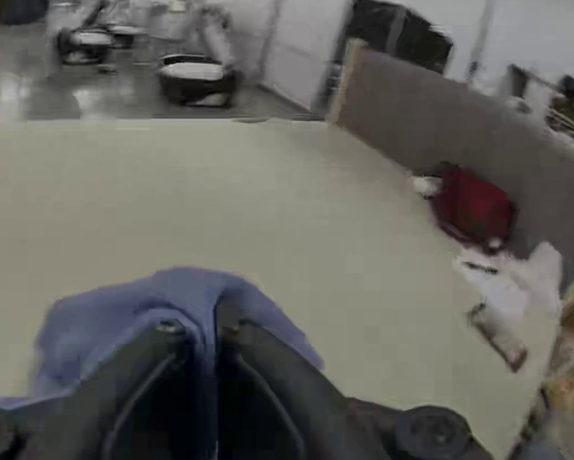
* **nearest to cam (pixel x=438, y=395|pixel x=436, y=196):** Pixel x=438, y=395.
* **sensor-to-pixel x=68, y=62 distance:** 2.417 m.
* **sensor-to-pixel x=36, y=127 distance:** 0.638 m.
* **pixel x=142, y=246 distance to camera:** 0.467 m.
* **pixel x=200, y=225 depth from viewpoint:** 0.556 m.
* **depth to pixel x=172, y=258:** 0.467 m.
